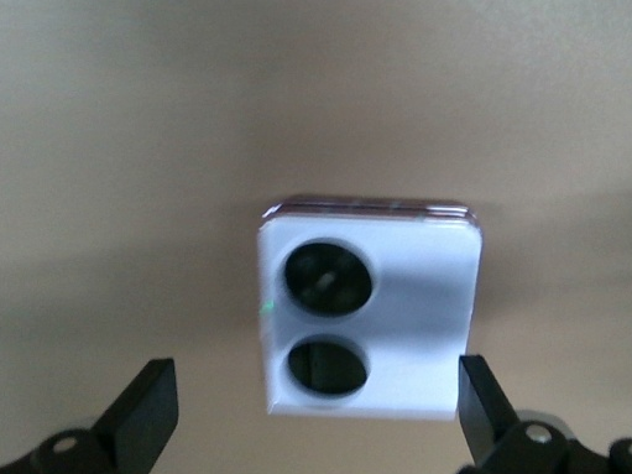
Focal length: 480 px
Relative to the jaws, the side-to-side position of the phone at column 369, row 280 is 1.8cm right.
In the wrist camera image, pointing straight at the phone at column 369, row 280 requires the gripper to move up.
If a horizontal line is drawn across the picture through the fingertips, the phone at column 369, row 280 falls above it.
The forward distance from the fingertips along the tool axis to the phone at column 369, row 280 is 1.0cm.
